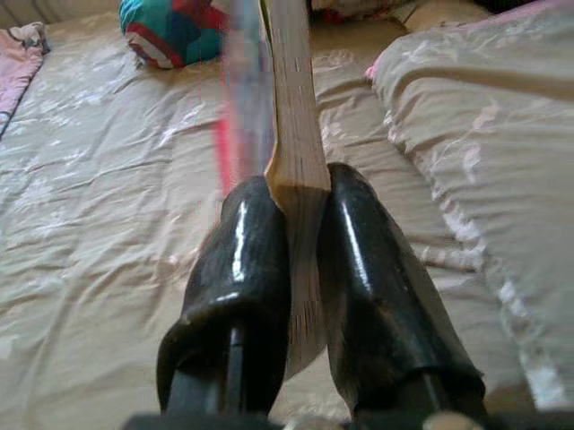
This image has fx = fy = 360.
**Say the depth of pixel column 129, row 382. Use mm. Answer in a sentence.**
Measured from the camera, pixel column 129, row 382 is 392 millimeters away.

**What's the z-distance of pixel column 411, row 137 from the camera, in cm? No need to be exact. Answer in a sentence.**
From where the picture was taken, pixel column 411, row 137 is about 52 centimeters away.

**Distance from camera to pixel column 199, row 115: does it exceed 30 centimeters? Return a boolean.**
True

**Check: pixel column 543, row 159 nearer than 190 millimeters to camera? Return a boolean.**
False

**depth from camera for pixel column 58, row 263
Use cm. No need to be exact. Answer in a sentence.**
Pixel column 58, row 263 lies at roughly 53 centimeters from the camera.

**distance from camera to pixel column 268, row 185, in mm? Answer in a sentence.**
The distance from the camera to pixel column 268, row 185 is 69 millimeters.

